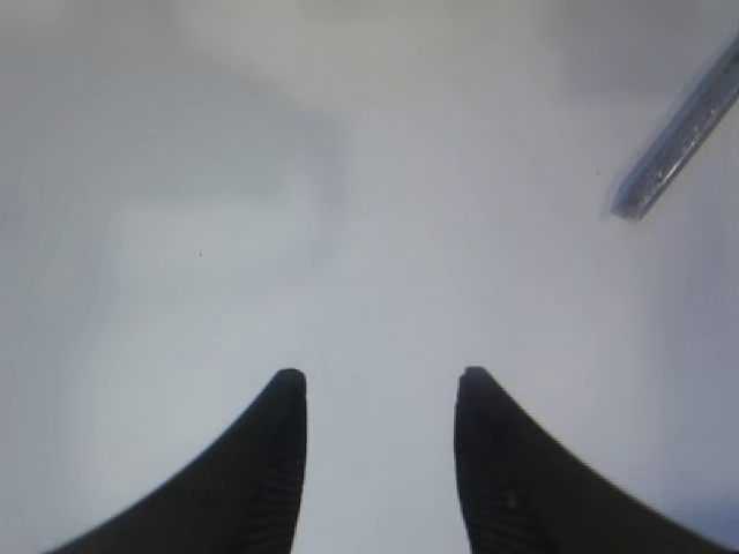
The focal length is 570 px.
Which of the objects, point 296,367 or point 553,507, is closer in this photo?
point 553,507

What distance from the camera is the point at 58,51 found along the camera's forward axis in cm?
31.5

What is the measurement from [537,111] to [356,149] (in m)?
0.099

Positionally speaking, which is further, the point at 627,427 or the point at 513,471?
the point at 627,427

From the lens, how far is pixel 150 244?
321mm

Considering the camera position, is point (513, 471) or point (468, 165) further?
point (468, 165)

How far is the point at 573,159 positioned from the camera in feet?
1.003

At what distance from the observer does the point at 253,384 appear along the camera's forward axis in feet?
1.069

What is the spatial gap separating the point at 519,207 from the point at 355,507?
19.4cm

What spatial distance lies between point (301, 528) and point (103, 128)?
0.253m

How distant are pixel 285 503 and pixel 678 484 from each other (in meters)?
0.300

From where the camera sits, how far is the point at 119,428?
33.3 centimetres

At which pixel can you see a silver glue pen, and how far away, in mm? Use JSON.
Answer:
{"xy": [681, 139], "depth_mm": 294}

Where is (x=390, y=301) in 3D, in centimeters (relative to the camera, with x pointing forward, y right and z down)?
(31.7, 1.1, 2.4)

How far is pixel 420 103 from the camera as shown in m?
0.307

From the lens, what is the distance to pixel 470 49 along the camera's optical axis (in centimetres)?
30.3

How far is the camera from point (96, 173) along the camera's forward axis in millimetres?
319

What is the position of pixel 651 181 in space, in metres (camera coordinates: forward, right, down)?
(0.297, 0.146, -0.040)
